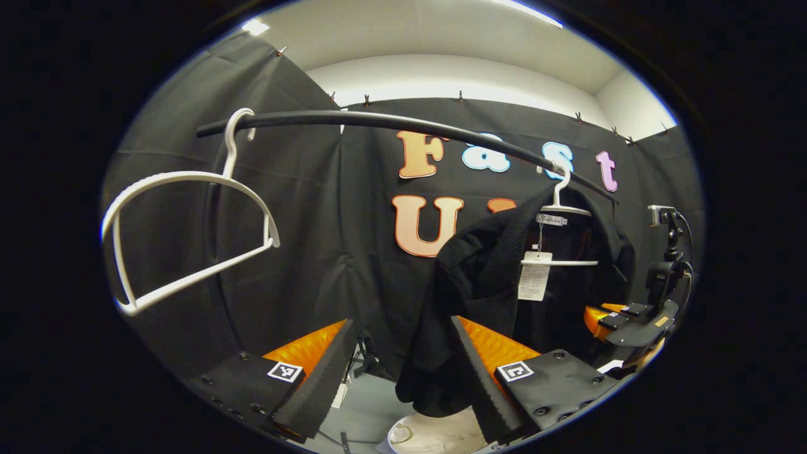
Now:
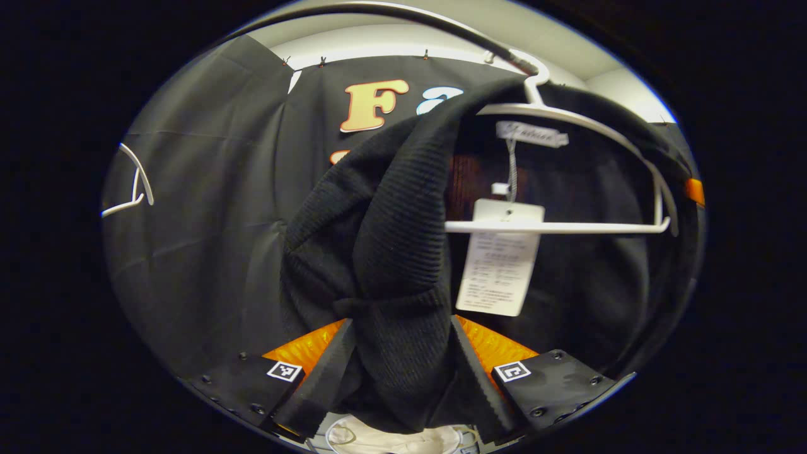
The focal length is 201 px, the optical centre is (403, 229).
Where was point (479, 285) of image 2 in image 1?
[525, 287]
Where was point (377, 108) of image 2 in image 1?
[428, 156]
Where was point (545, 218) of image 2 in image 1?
[552, 258]
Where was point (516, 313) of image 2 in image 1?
[541, 299]
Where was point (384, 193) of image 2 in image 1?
[499, 250]
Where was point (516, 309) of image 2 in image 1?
[541, 298]
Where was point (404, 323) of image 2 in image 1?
[504, 302]
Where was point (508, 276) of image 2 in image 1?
[538, 282]
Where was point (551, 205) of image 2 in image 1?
[556, 252]
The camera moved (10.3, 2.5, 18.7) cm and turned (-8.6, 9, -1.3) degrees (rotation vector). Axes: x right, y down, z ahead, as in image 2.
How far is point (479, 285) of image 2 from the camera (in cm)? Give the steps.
In image 1: (525, 287)
Lens distortion: too large to triangulate
Depth by eye ≈ 14.1 cm
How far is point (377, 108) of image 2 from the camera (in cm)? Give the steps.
In image 1: (428, 156)
Lens distortion: too large to triangulate
Depth by eye ≈ 74.9 cm
